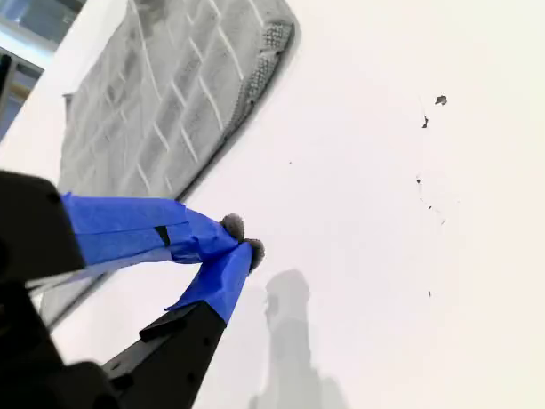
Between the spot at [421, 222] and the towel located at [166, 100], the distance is 24 cm.
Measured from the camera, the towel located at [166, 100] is 31 cm away.
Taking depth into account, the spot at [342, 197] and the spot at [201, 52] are 19 cm apart.
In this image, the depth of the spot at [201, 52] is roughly 29 cm.
